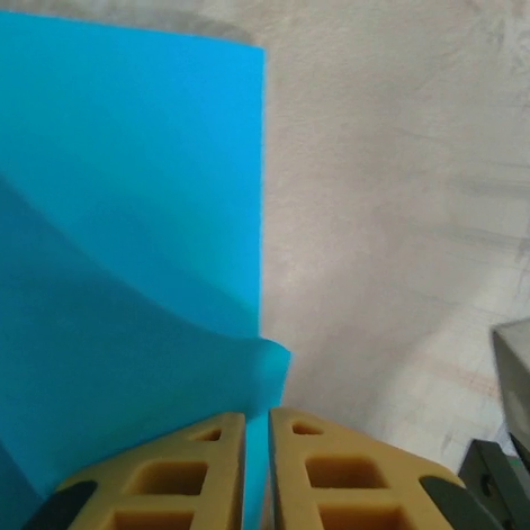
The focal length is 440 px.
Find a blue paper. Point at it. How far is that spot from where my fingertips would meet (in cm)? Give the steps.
Where the fingertips would meet: pixel (253, 427), depth ≈ 9.4 cm
Blue paper: pixel (78, 160), depth ≈ 5.8 cm
Forward = object depth - fingertip depth = 5.8 - 9.4 = -3.6 cm
Right of the fingertips ≈ -2.4 cm
Down from the fingertips ≈ -4.9 cm
Total distance = √(forward² + right² + down²) = √((-3.6)² + (-2.4)² + (-4.9)²) = 6.5 cm
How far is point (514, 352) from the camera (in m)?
0.102
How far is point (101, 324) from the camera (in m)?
0.066
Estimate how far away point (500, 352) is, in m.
0.113
